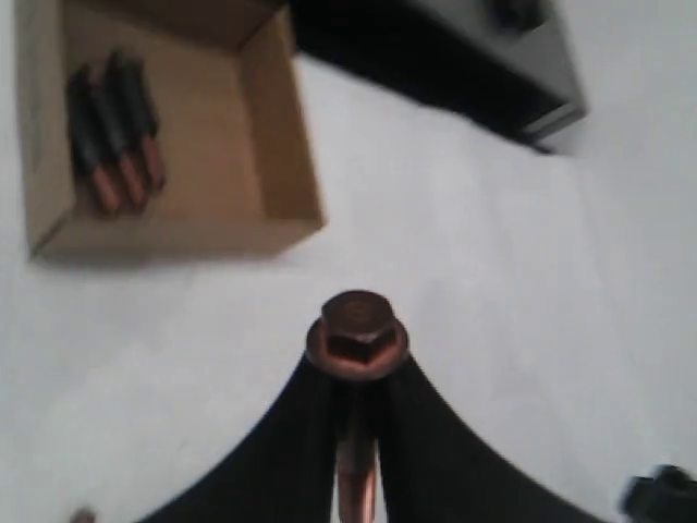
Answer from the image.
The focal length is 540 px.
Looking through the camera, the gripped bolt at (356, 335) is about 0.09 m away.
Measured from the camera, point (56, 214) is 0.23 m away.
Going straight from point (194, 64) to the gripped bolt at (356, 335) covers 0.31 m.
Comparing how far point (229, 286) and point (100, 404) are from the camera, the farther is point (229, 286).
